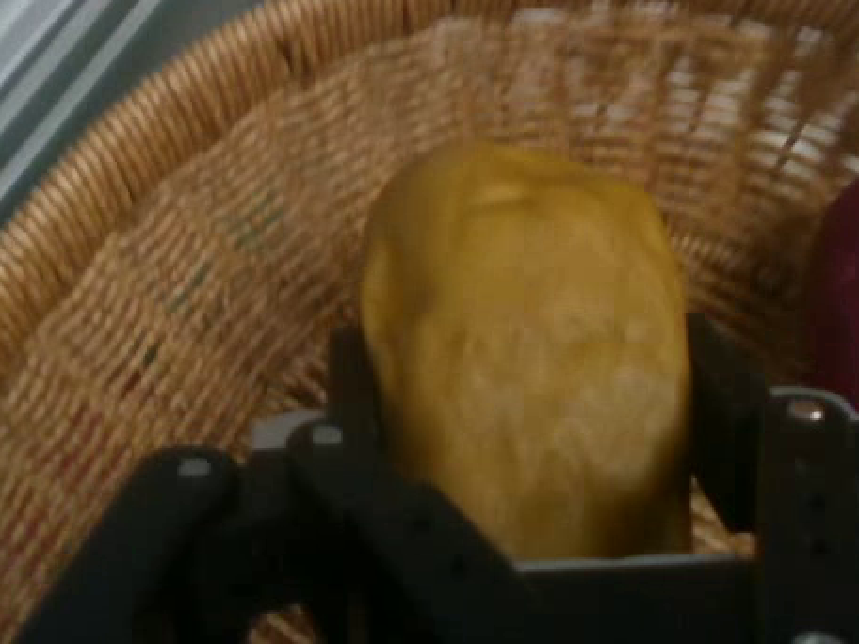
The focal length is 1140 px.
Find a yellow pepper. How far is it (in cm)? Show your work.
Position in the image: (524, 296)
Endpoints: (370, 351), (686, 351)
Size in the image = 686 - 370 = 316 px
True size: about 4.4 cm
Depth = focal length * true size / size in the image = 1140 * 4.4 / 316 = 15.9 cm
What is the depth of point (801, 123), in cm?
28.1
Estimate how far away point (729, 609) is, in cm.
10.6
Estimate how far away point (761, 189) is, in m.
0.284
